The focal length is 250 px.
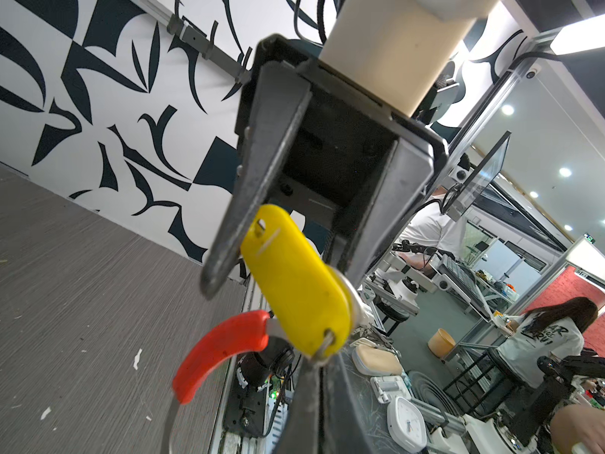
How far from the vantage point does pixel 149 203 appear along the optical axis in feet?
2.308

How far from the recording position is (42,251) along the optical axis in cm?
49.5

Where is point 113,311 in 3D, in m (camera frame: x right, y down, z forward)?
(-0.334, 0.140, 0.482)

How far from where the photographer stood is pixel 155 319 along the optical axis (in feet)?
1.690

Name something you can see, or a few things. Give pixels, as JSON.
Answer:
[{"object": "small wire ring", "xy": [326, 341]}, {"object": "oblong yellow plastic tag", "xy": [293, 279]}]

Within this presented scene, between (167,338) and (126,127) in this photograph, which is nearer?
(167,338)

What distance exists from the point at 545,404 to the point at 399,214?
0.963 meters

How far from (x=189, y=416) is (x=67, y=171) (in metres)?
0.619

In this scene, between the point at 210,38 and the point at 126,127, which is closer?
the point at 210,38

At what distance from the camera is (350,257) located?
0.275 feet

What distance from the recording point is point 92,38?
0.560 meters

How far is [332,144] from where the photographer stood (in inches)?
4.56

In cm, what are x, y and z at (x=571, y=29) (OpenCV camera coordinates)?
(54.6, -37.4, 46.0)

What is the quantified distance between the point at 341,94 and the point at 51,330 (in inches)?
20.98

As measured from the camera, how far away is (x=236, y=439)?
434mm

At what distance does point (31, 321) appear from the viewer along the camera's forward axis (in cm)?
40.7

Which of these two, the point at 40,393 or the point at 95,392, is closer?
the point at 40,393

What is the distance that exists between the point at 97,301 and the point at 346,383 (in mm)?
559
